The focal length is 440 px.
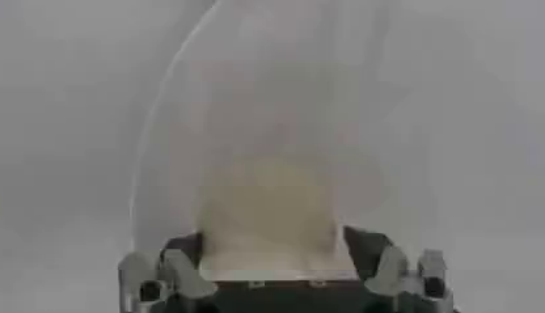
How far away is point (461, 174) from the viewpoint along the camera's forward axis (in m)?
0.27

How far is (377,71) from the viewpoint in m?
0.25

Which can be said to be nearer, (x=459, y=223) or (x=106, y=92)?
(x=106, y=92)

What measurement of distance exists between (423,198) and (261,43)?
0.444 ft

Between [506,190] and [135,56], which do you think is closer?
[135,56]

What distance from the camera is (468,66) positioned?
0.864 ft

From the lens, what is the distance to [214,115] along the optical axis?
23.6cm

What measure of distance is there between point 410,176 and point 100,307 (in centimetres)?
19.4

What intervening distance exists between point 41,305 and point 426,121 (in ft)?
0.79

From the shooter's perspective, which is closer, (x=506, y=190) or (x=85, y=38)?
(x=85, y=38)

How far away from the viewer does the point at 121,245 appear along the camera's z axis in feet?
0.77

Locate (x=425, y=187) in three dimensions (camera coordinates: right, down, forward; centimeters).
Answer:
(9.3, 1.9, 26.8)

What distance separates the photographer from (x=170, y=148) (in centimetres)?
23.2

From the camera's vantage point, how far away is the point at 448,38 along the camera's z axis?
25.8 cm

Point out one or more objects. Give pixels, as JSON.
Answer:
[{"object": "baozi", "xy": [270, 210]}]

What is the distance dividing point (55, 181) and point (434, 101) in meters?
0.22

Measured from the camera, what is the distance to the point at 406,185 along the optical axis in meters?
0.27

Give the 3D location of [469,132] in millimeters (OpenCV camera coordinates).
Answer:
(122, -15, 270)
